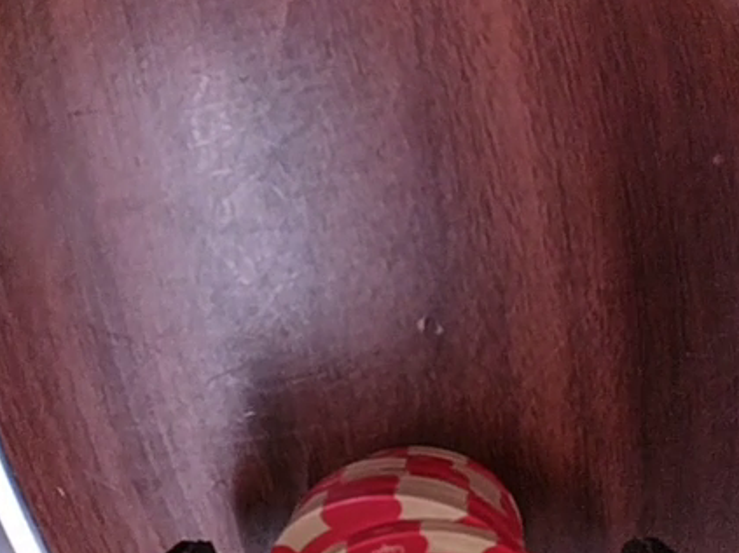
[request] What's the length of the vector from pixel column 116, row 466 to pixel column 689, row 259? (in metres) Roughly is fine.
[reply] 0.12
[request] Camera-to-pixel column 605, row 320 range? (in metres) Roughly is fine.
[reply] 0.09
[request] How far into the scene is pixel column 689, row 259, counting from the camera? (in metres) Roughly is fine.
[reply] 0.09
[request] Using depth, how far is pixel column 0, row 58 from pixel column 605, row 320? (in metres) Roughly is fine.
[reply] 0.13
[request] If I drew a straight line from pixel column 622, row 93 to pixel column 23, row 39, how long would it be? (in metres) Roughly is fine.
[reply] 0.11
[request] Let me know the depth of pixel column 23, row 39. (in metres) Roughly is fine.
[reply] 0.10
